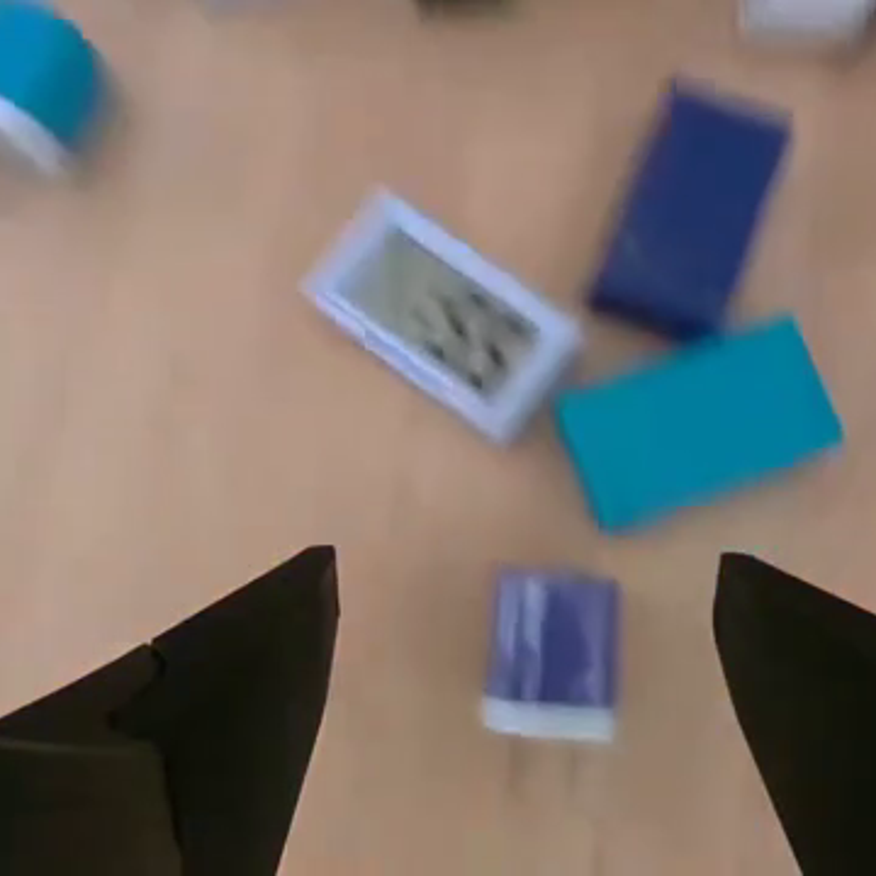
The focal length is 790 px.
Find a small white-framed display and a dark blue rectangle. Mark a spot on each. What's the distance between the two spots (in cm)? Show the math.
Small white-framed display: pixel (444, 310), depth ~ 21.0 cm
Dark blue rectangle: pixel (692, 208), depth ~ 19.8 cm
Gap in the image plane ~ 6.7 cm
Depth gap = 21.0 - 19.8 = 1.2 cm
Distance = sqrt(gap in the image plane**2 + depth gap**2) = sqrt(6.7**2 + 1.2**2) = 6.8 cm
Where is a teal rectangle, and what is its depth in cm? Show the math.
Position in the image: (699, 419)
Opposite edges: (574, 471), (819, 376)
Span in pixels = sqrt((819 - 574)**2 + (471 - 376)**2) = 263 px
True span ~ 6.4 cm
Distance = focal length * true span / span in pixels = 790 * 6.4 / 263 = 19.2 cm
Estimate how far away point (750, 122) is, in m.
0.202
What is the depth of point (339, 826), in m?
0.189
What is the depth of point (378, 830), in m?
0.189
